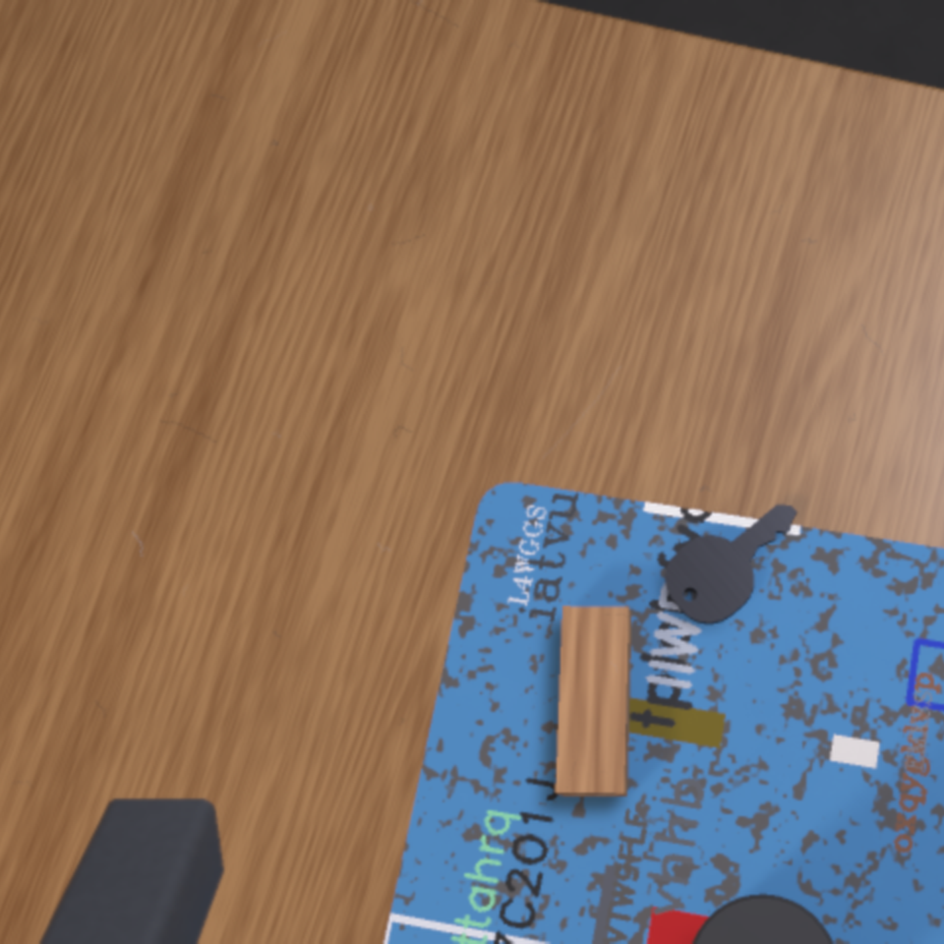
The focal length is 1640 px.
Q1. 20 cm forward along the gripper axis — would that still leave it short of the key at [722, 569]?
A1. yes

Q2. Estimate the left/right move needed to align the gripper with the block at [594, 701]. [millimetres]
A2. 15 mm to the left

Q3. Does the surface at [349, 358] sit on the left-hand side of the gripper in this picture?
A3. yes

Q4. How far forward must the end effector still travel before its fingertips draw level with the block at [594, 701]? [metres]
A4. 0.288 m

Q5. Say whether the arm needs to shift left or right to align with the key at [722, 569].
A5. right

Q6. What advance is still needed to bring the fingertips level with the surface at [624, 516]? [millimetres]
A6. 333 mm

